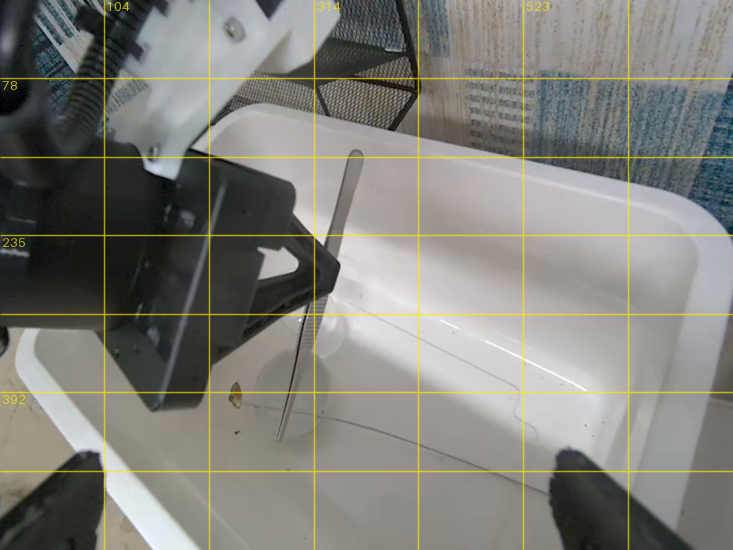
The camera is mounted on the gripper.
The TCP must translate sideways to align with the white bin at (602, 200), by 13.4cm to the right.
